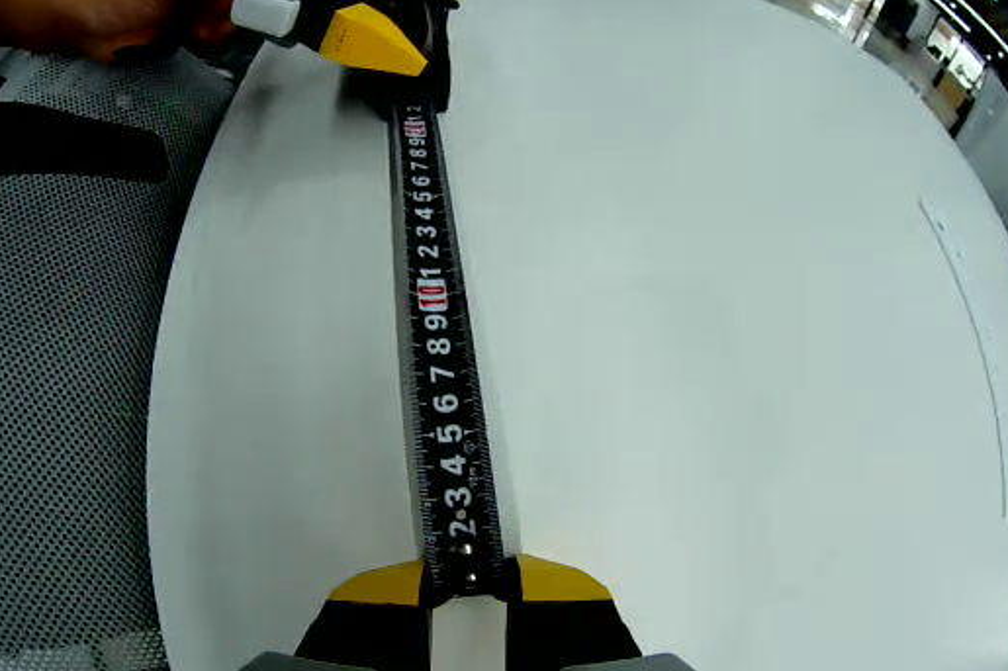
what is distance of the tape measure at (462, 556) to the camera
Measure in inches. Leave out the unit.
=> 4.2
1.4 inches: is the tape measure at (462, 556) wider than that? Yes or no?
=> No.
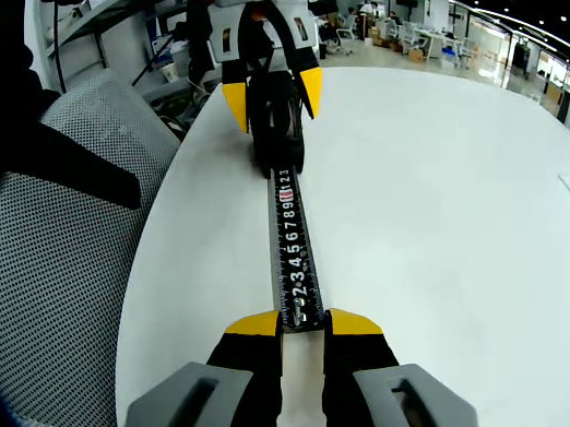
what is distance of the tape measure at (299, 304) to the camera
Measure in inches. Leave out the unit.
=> 4.6
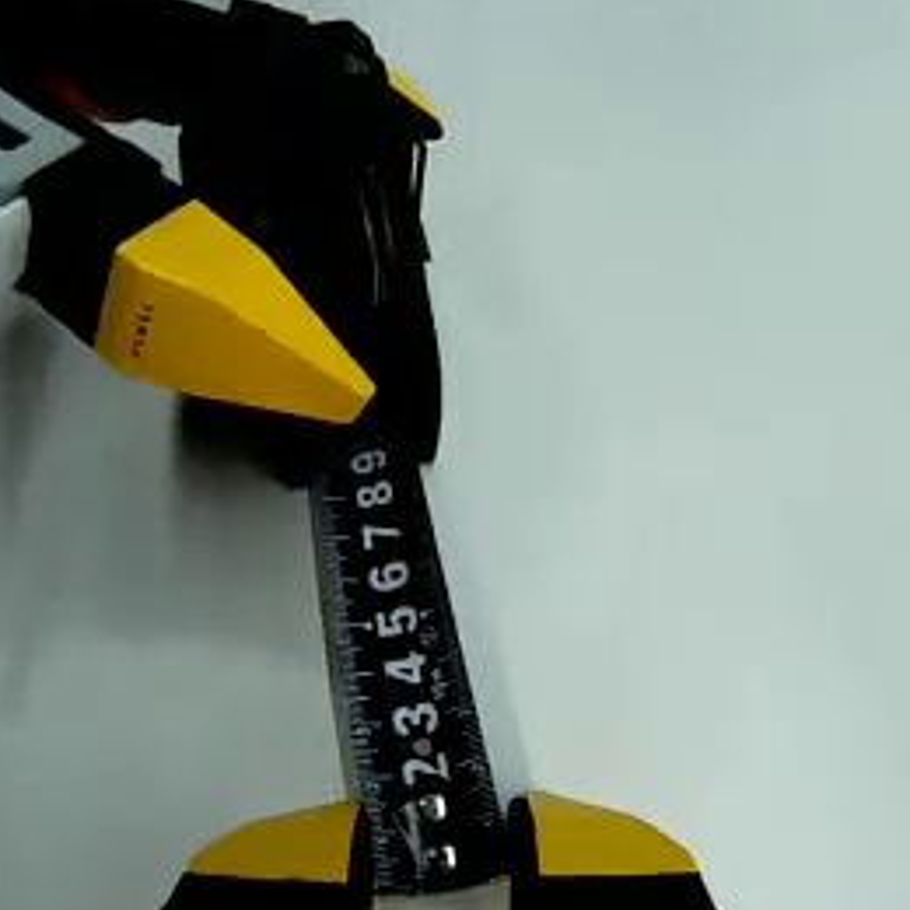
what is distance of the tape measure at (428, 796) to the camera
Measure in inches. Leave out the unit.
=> 4.3
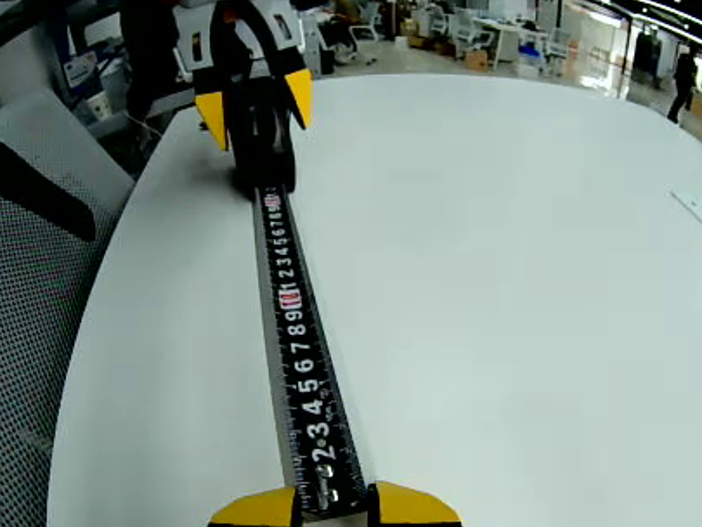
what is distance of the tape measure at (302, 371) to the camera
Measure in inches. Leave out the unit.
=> 6.1
